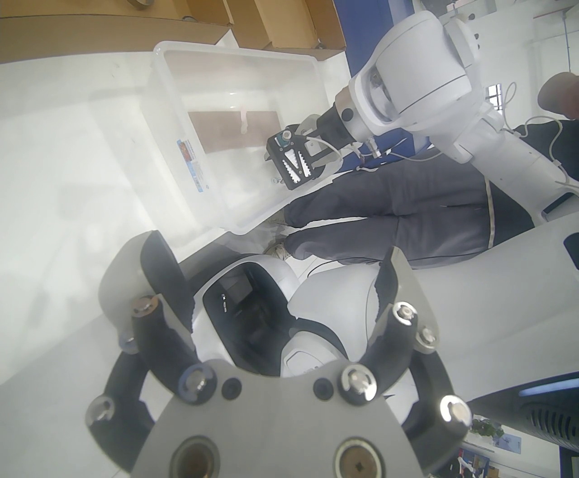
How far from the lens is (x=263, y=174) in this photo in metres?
0.404

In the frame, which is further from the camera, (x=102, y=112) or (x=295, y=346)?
(x=295, y=346)

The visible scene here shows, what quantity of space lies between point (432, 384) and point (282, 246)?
3.882 ft

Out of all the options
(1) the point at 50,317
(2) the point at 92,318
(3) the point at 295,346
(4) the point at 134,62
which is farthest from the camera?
(3) the point at 295,346

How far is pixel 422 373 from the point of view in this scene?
7.4 cm

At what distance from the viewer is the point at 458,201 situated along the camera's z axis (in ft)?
2.012

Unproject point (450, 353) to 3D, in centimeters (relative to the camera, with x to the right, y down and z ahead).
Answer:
(24.4, 16.5, 29.8)

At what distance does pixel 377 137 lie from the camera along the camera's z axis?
79.5 cm

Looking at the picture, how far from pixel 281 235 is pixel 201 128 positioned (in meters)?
1.073

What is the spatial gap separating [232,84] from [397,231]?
69.4cm

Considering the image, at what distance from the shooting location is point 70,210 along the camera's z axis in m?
0.210

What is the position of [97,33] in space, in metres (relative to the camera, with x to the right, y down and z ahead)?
(-0.186, -0.207, 0.192)

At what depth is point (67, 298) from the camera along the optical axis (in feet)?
0.679

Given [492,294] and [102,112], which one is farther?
[492,294]

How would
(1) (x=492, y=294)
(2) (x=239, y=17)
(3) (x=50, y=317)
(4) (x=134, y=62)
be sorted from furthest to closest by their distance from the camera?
(2) (x=239, y=17)
(1) (x=492, y=294)
(4) (x=134, y=62)
(3) (x=50, y=317)

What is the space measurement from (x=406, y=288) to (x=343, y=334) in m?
0.324

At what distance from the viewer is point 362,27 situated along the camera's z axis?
664mm

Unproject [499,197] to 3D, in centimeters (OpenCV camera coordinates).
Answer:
(57.3, -11.0, 53.2)

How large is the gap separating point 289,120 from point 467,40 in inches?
13.01

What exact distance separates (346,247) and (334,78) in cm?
60.2

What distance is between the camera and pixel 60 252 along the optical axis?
0.204 metres

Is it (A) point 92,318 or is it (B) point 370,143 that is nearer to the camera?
(A) point 92,318

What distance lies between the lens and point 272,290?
34.83 inches
